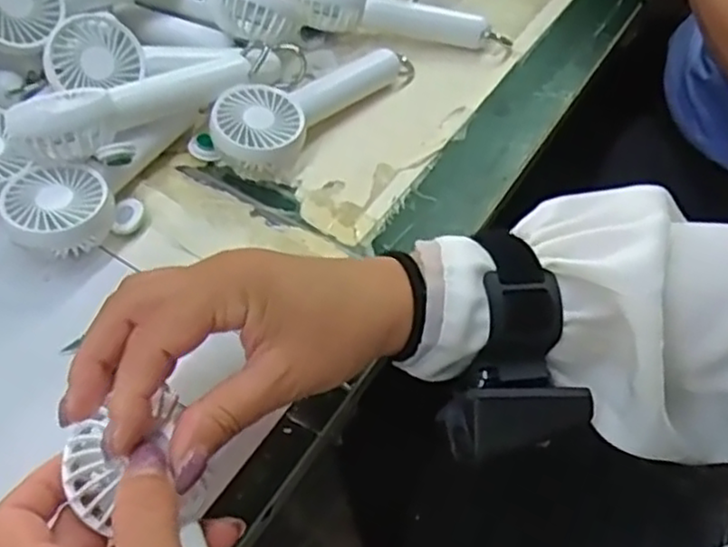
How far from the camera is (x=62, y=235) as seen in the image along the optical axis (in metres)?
0.378

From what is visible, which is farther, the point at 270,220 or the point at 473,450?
the point at 270,220

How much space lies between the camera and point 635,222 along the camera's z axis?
316mm

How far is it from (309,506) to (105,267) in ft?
2.254

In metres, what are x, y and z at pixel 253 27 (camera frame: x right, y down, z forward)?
(-0.076, -0.169, 0.487)

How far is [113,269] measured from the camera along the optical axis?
40.8cm

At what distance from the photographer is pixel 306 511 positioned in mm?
1003

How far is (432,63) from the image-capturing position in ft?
1.732

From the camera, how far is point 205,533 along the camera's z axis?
0.923 ft

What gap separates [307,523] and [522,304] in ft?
2.576

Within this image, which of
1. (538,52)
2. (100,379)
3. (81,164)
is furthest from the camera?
(538,52)

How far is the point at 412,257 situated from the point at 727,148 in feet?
1.284

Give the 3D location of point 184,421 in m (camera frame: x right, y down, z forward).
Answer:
(-0.068, 0.056, 0.270)

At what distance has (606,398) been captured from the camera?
34.4 centimetres

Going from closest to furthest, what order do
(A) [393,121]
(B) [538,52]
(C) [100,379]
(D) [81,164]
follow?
(C) [100,379]
(D) [81,164]
(A) [393,121]
(B) [538,52]

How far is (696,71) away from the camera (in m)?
0.611

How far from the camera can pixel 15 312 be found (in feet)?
1.279

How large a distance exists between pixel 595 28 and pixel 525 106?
0.120 metres

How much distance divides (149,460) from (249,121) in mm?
239

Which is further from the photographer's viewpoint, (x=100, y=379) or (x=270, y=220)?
(x=270, y=220)

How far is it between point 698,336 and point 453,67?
0.284 m

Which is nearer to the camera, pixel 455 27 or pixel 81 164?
pixel 81 164

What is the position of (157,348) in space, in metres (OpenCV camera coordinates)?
(-0.076, 0.028, 0.262)
